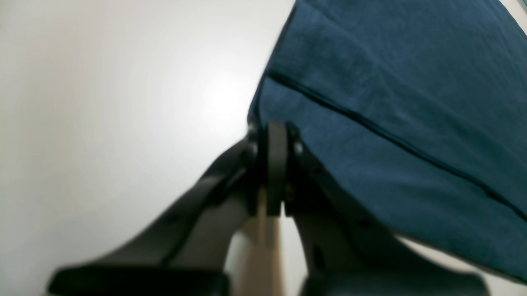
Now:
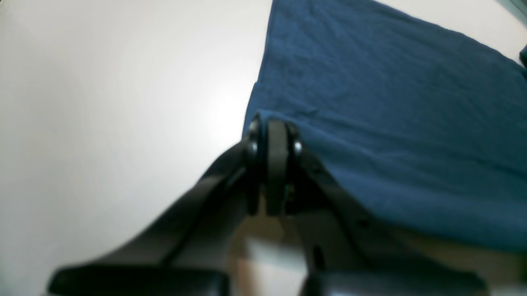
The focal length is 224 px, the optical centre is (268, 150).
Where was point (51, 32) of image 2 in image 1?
out of view
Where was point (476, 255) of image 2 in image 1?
out of view
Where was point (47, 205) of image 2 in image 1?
out of view
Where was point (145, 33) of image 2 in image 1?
out of view
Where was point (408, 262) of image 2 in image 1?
on the gripper
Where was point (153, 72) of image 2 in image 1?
out of view
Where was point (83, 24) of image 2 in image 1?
out of view
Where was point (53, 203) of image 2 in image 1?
out of view
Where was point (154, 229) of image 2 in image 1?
on the gripper
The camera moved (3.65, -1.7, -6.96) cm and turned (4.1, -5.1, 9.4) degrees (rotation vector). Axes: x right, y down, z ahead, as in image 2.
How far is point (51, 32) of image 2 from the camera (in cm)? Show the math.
Same point in image 1: out of view, so can't triangulate
Estimated depth ≈ 20.1 cm
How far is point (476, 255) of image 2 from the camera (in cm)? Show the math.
Same point in image 1: out of view, so can't triangulate
Estimated depth ≈ 19.2 cm
